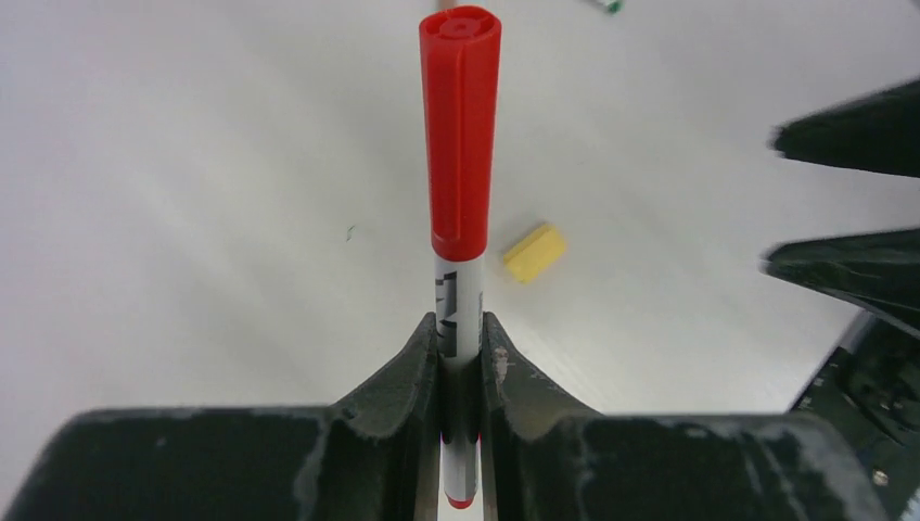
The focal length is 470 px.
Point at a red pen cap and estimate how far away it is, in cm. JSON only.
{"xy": [461, 32], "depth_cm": 6.8}
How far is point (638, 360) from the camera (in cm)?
32.3
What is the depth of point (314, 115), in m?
0.300
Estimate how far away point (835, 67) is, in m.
0.386
